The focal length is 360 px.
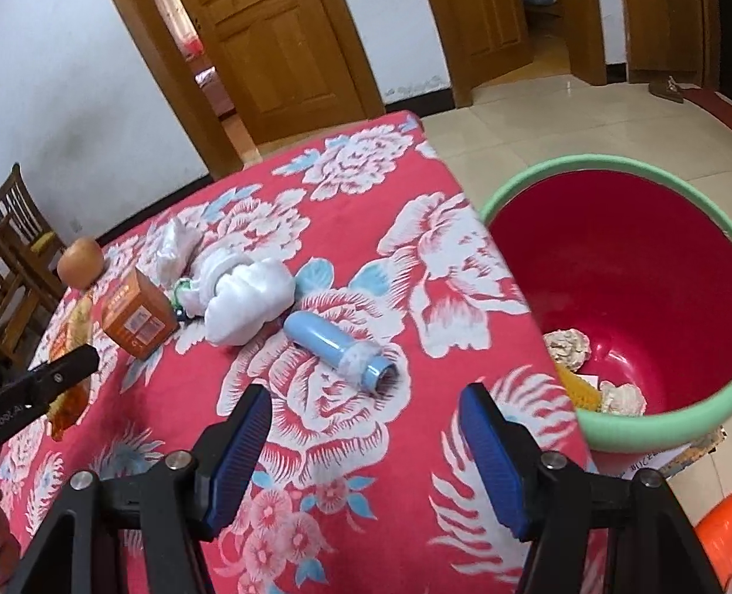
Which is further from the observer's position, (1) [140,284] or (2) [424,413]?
(1) [140,284]

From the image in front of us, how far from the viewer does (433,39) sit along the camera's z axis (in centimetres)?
136.2

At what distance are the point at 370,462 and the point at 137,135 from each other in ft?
6.814

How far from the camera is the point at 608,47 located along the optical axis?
131.7 centimetres

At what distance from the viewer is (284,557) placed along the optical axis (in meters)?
0.125

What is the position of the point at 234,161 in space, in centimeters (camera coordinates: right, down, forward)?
(-76.1, -78.3, 188.6)

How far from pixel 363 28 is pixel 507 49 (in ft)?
3.540

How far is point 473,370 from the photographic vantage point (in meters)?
0.160

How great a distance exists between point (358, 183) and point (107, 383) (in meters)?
0.278

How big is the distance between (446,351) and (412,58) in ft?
5.668

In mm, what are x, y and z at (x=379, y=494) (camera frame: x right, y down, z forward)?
(6, 83, 135)

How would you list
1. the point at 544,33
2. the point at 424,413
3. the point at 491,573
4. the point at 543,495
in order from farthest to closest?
the point at 544,33
the point at 424,413
the point at 491,573
the point at 543,495

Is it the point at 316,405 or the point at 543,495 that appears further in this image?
the point at 316,405

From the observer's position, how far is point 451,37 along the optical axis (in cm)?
136.4

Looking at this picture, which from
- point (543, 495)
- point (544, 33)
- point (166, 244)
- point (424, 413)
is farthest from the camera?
point (544, 33)

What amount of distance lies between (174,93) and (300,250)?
175.1 cm

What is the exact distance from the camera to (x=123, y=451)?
0.187 m

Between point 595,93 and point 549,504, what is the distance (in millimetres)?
2157

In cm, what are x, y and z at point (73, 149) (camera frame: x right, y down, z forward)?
(-171.5, -86.8, 145.3)

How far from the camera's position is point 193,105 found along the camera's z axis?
151.2 centimetres

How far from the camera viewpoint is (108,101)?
132.5cm

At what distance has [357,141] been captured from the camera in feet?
1.202

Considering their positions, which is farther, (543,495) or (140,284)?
(140,284)
